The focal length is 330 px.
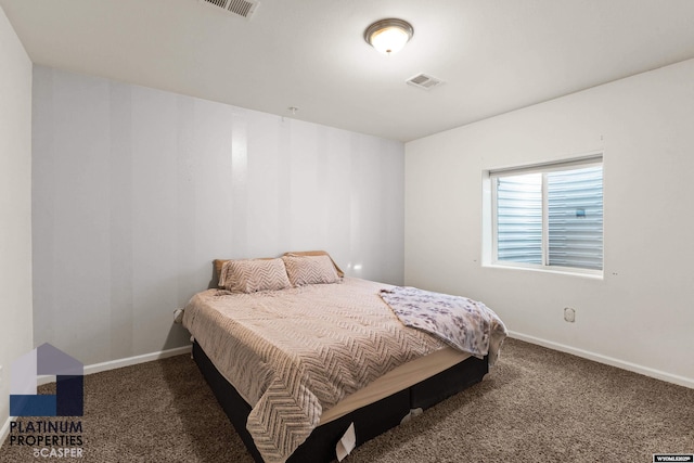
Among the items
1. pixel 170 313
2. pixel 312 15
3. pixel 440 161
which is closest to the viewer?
pixel 312 15

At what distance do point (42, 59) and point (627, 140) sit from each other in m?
4.54

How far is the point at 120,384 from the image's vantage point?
95.0 inches

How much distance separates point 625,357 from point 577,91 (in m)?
2.33

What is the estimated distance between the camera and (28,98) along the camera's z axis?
2.33 m

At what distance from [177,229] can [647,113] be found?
13.3 feet

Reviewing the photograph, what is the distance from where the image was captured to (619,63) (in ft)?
8.05

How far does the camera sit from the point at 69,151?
8.32 feet

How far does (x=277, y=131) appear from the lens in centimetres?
356

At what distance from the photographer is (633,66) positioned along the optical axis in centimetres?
250

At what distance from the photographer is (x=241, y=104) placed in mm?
3238

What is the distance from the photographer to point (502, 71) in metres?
2.58

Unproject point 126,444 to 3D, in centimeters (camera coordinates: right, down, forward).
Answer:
(-118, 114, 175)

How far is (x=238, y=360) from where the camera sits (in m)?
1.79

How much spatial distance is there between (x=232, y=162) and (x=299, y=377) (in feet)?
8.02

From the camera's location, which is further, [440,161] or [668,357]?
[440,161]

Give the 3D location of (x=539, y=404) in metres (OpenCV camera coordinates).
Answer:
(1.25, 1.13, 2.12)

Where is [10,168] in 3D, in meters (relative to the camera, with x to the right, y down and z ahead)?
(-2.04, -0.38, 1.98)

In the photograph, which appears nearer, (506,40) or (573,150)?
(506,40)

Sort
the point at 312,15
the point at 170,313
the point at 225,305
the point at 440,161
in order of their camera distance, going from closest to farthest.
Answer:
1. the point at 312,15
2. the point at 225,305
3. the point at 170,313
4. the point at 440,161

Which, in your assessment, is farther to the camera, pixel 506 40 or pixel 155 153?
pixel 155 153

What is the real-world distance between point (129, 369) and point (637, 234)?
4283 mm

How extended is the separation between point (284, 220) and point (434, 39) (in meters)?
2.27
